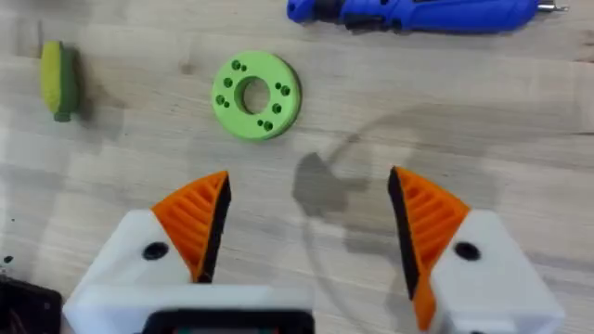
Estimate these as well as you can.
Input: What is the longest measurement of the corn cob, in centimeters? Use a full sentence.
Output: Judging from the image, the corn cob is about 9.1 cm long.
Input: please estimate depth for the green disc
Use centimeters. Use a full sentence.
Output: The green disc has a depth from the camera of 35.2 cm.
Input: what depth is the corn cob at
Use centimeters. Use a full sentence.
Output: Relative to the camera, the corn cob sits at a depth of 37.6 cm.
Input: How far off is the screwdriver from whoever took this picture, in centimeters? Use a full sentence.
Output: The screwdriver has a depth from the camera of 28.0 cm.
